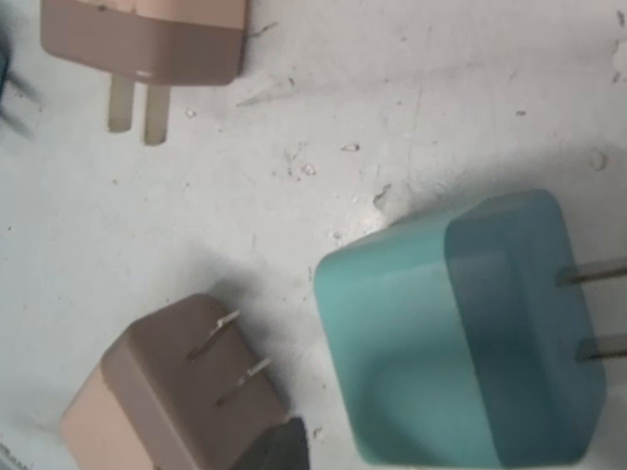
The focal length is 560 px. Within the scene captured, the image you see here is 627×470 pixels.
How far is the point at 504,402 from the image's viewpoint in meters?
0.09

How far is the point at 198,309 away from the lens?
15.8 centimetres

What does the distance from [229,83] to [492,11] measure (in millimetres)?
68

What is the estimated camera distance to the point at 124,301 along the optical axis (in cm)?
19.3

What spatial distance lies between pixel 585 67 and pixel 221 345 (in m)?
0.11

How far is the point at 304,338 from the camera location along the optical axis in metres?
0.15

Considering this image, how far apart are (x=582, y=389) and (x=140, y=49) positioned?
0.11 metres

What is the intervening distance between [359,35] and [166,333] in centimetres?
8.1

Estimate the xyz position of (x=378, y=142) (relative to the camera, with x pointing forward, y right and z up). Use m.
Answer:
(0.125, 0.015, 0.019)

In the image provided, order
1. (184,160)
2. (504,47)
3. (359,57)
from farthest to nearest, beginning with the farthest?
(184,160) > (359,57) > (504,47)

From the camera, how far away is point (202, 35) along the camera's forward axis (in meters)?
0.13

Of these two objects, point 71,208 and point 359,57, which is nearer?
point 359,57

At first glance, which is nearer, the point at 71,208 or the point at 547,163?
the point at 547,163

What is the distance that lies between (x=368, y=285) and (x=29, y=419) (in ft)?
0.58

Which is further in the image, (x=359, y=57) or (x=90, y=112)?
(x=90, y=112)

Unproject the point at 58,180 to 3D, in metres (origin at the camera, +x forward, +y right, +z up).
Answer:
(0.201, -0.075, 0.018)

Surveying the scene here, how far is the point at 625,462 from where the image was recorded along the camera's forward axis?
0.11m

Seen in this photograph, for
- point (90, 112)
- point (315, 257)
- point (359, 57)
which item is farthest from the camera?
point (90, 112)

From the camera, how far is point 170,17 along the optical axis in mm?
124

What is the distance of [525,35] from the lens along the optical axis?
99 millimetres

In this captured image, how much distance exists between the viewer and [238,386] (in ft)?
0.50

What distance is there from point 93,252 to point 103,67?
0.07 meters

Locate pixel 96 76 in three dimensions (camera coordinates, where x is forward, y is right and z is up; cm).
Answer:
(18.1, -6.0, 4.4)
